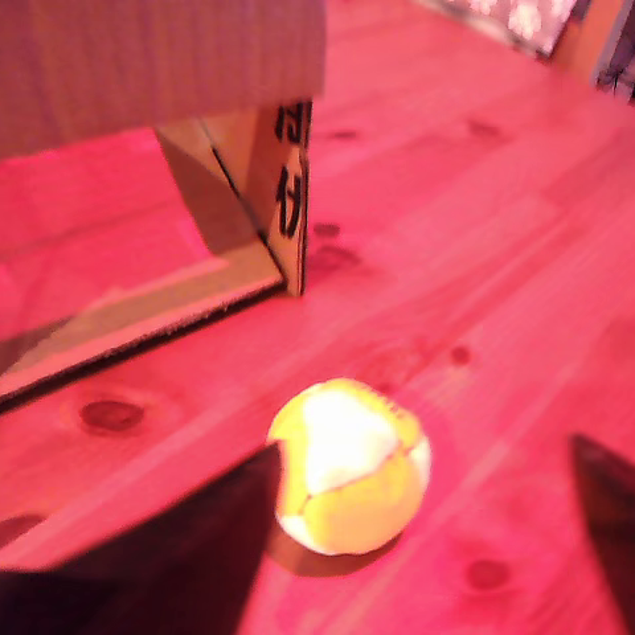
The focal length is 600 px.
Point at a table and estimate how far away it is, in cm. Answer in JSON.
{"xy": [610, 293], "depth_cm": 33.0}
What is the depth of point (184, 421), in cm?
23.6
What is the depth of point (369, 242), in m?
0.330
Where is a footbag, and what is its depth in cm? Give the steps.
Pixel: (348, 463)
Opposite edges: (349, 379), (349, 554)
Apparent size = 554 - 379 = 175 px
Actual size ~ 5.8 cm
Depth = focal length * actual size / apparent size = 600 * 5.8 / 175 = 19.9 cm
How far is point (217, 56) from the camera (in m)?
0.193
